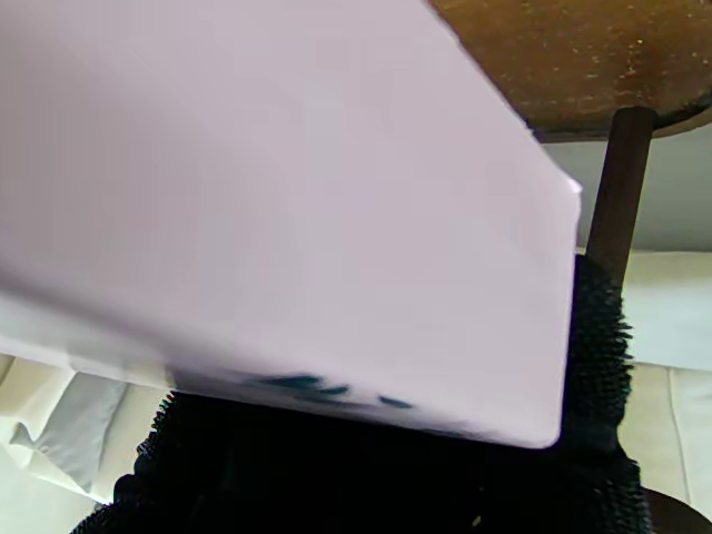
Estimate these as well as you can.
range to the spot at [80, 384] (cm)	61.0
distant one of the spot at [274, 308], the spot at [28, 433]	spot at [28, 433]
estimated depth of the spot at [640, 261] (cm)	43.5
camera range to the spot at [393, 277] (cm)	7.4
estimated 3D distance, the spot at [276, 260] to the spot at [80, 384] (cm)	63.2
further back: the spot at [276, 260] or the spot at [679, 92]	spot at [679, 92]
